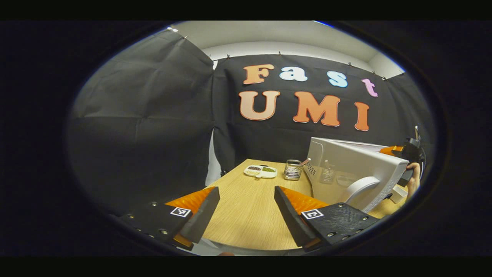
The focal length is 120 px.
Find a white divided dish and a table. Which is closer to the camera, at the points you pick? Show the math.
White divided dish: pixel (261, 171), depth ~ 64.1 cm
Table: pixel (246, 219), depth ~ 26.5 cm
Compare the depths: 26.5 < 64.1
Closer to the camera: table
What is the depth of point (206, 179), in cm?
113.0
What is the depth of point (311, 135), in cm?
80.4
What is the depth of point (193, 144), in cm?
91.4
